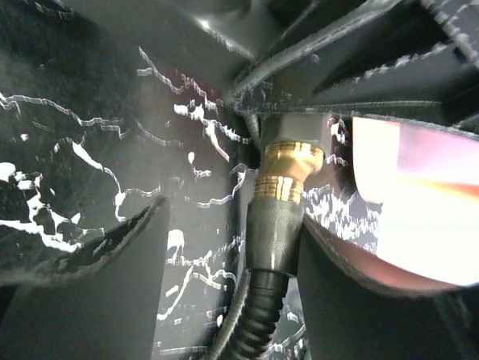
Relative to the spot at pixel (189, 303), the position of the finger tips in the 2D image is higher.
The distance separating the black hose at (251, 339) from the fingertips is 0.058 m.
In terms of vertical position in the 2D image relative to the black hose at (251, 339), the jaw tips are further up.
